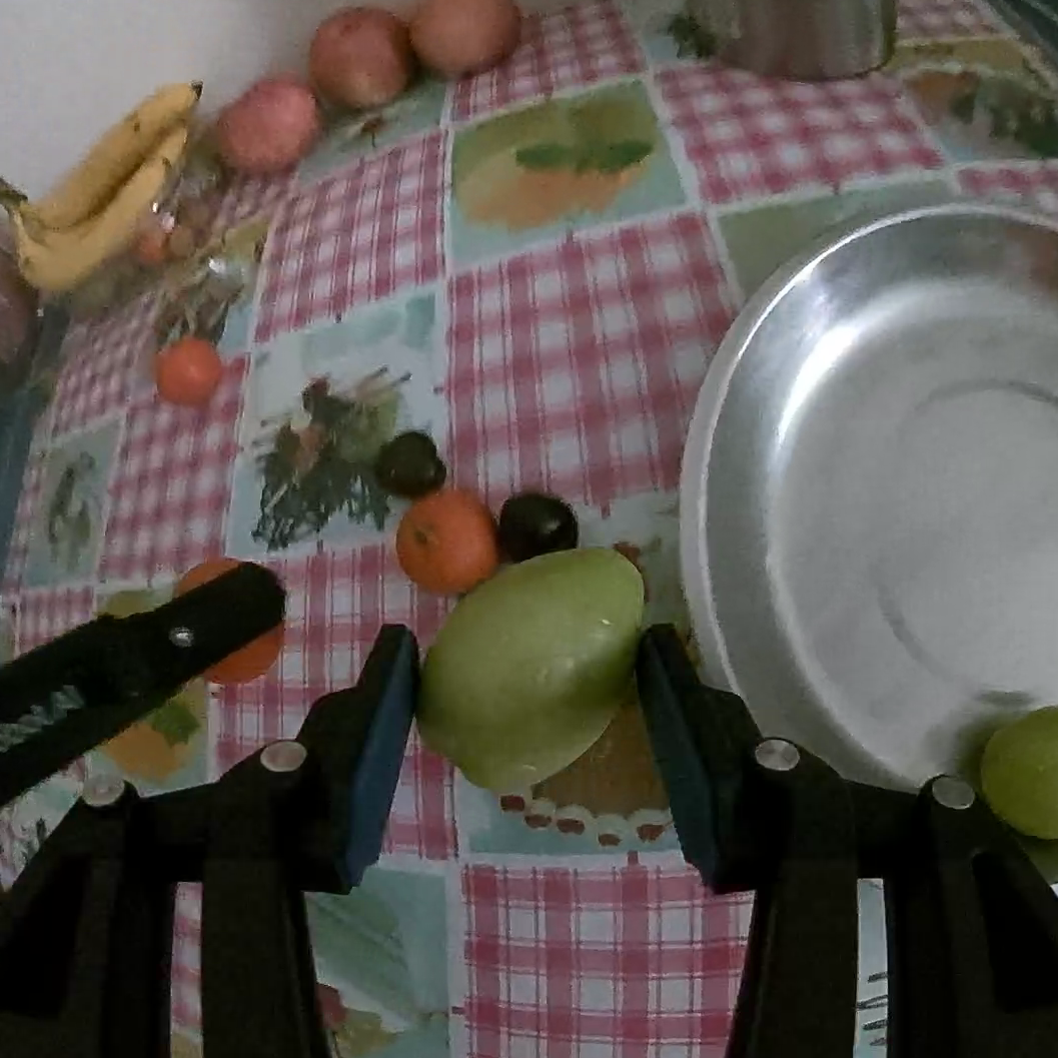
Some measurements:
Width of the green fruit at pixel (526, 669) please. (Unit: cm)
A gripper closing on the green fruit at pixel (526, 669) needs an opening of about 3.6 cm.
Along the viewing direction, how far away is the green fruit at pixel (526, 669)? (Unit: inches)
From the viewpoint of this photo, the green fruit at pixel (526, 669) is 4.1 in away.
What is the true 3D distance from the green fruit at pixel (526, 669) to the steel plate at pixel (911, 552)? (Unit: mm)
The straight-line distance between the green fruit at pixel (526, 669) and the steel plate at pixel (911, 552) is 139 mm.
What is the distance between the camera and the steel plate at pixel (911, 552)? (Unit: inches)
Along the camera's viewing axis, the steel plate at pixel (911, 552) is 6.6 in out.
